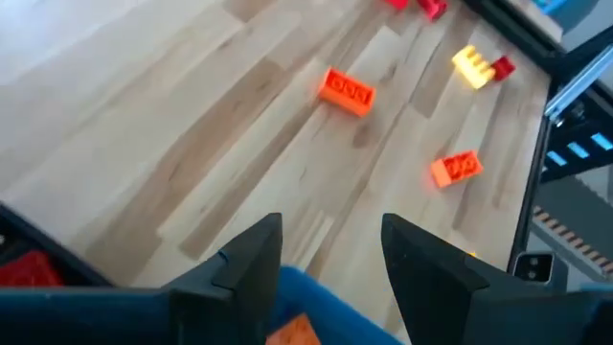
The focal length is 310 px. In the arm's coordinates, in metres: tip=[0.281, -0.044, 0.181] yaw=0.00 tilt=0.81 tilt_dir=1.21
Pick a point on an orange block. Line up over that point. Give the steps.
Orange block: at (350, 94)
Spot straight below the gripper: (244, 274)
Offset right in the picture ≈ 0.105 m
Offset up in the picture ≈ 0.208 m
Picture right, in the arm's axes = (cos(yaw), sin(yaw)) = (cos(0.00), sin(0.00)) = (1.000, 0.000)
Picture up, in the arm's axes = (-sin(yaw), cos(yaw)) = (0.000, 1.000)
Move = offset right × picture right + offset up × picture up = 0.105 × (1.000, 0.000) + 0.208 × (0.000, 1.000) = (0.105, 0.208) m
Goal = tip + move = (0.281, -0.044) + (0.105, 0.208) = (0.386, 0.164) m
Length of the move = √(0.105² + 0.208²) = 0.233 m
Lined up already (within 0.02 m)? 0.233 ≥ 0.02, so no
